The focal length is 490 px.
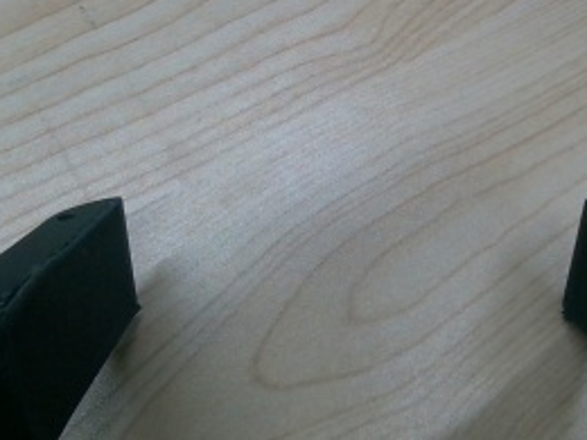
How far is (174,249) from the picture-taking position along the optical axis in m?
0.103

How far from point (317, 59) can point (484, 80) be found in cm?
4.2

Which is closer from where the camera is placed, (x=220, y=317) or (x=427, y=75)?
(x=220, y=317)

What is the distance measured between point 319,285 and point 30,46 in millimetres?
98

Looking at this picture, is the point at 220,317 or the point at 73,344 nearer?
the point at 73,344

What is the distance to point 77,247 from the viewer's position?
74 millimetres

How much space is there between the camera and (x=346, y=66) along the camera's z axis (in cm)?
12.2

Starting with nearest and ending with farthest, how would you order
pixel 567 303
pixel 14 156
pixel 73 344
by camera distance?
pixel 73 344, pixel 567 303, pixel 14 156

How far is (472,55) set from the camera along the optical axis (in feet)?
0.403

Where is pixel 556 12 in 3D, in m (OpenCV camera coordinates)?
(0.071, -0.056, 0.129)

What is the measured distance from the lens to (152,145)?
114 mm

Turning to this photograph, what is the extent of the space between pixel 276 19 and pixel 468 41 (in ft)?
0.166

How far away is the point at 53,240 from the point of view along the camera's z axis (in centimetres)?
7.4

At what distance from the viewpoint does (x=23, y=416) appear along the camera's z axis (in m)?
0.062

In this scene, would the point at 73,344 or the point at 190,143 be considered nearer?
the point at 73,344

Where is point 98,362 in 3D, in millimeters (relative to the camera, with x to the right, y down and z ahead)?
(-31, 23, 79)

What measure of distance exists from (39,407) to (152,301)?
0.035m

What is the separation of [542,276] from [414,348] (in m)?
0.031

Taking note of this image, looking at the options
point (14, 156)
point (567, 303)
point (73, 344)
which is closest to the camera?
point (73, 344)

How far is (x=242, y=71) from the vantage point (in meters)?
0.123

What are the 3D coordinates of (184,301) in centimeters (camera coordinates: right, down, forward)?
(-2.2, 1.6, 9.9)

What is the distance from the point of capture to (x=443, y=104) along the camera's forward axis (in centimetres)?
11.7

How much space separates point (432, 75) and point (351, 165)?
0.110 feet
